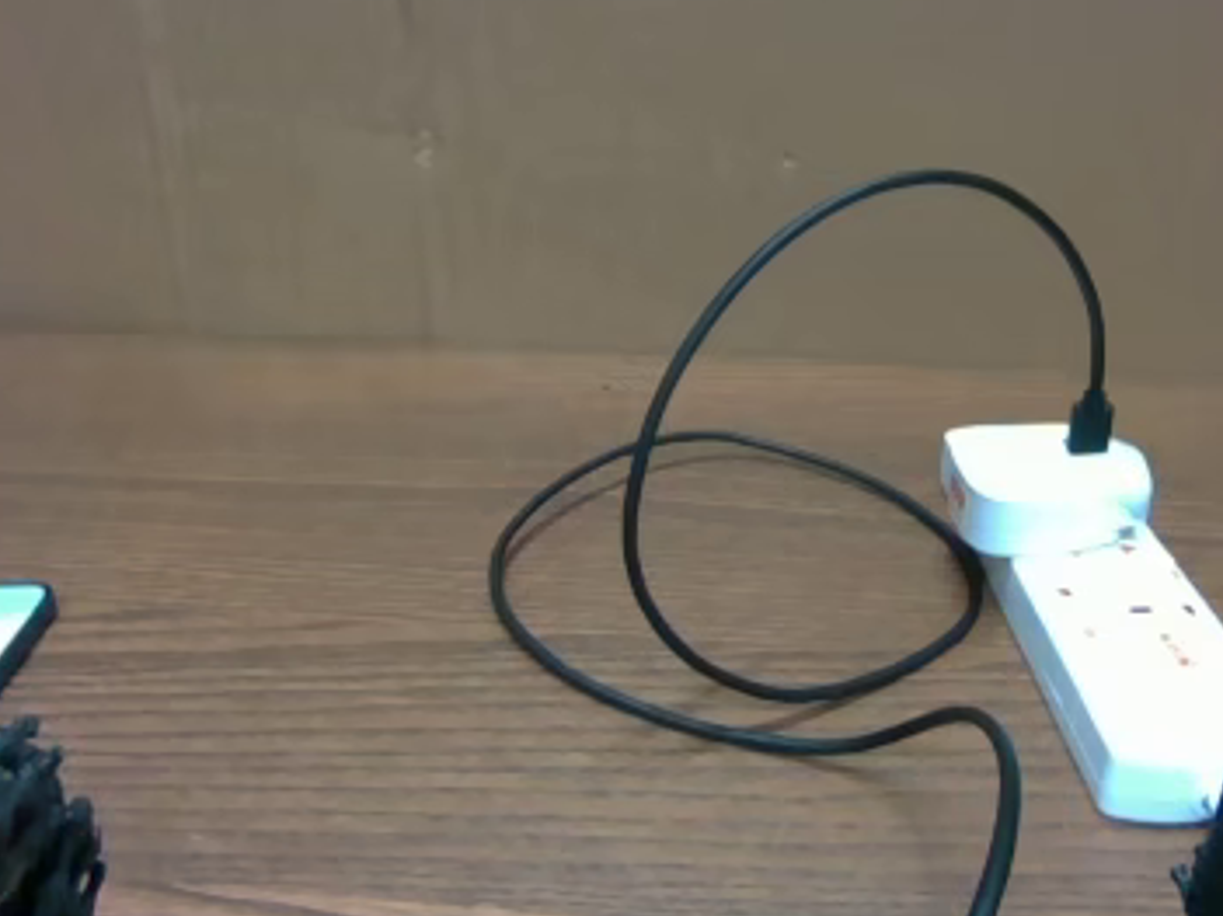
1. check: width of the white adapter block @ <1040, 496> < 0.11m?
Yes
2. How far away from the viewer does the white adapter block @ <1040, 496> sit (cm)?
39.6
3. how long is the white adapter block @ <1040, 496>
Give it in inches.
2.8
